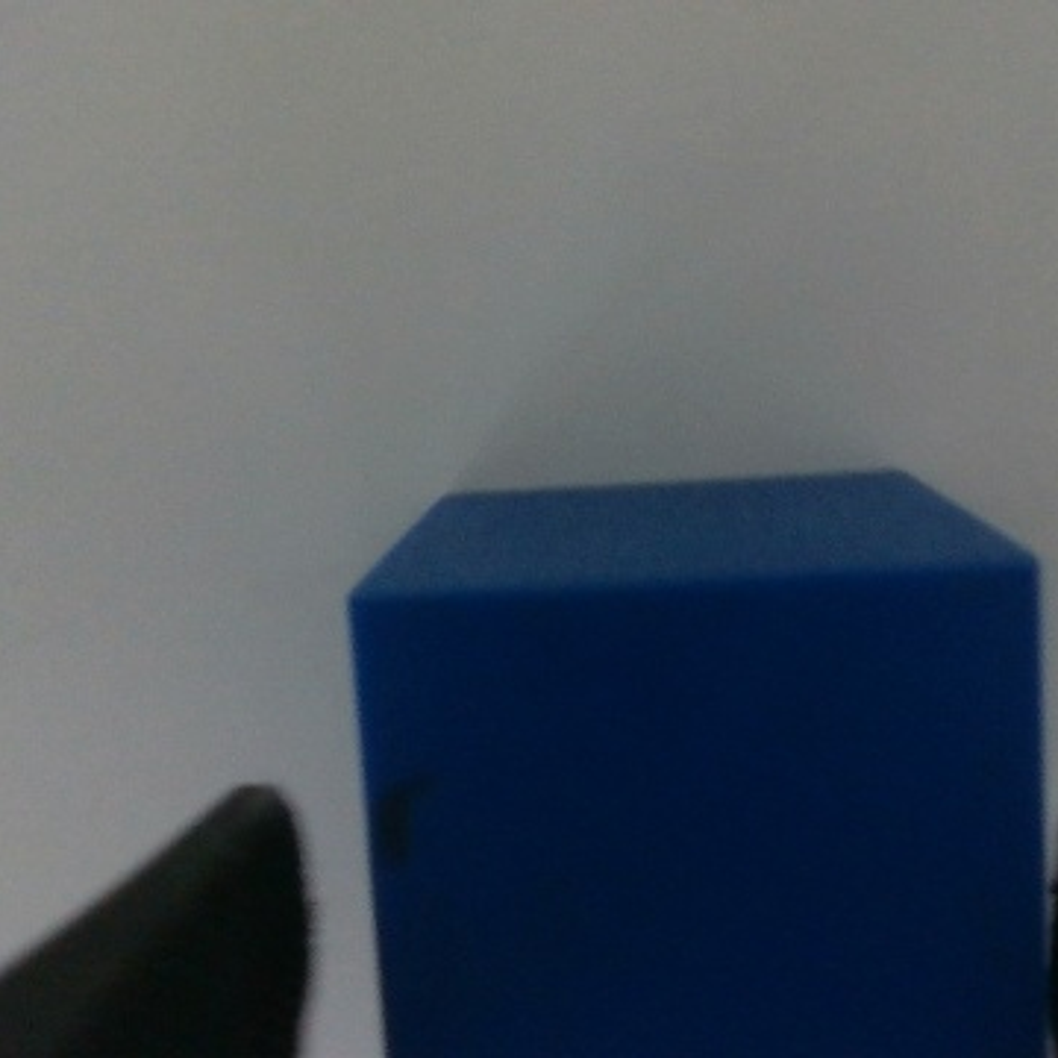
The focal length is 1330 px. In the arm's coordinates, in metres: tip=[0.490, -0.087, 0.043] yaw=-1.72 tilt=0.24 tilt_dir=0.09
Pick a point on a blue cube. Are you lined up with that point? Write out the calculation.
Blue cube: at (697, 762)
Going straight down, the gripper lands at: (683, 880)
Offset right in the image: about 0.001 m
Offset up in the image: about 0.013 m
Image right, in the arm's axes = (cos(yaw), sin(yaw)) = (cos(-1.72), sin(-1.72)) = (-0.149, -0.989)
Image up, in the arm's axes = (-sin(yaw), cos(yaw)) = (0.989, -0.149)
Move = offset right * image right + offset up * image up = 0.001 * (-0.149, -0.989) + 0.013 * (0.989, -0.149) = (0.013, -0.003) m
Target = tip + move = (0.490, -0.087) + (0.013, -0.003) = (0.503, -0.090) m
Distance to move = sqrt(0.013^2 + (-0.003)^2) = 0.013 m
Lined up (within 0.02 m)? 0.013 < 0.02, so yes
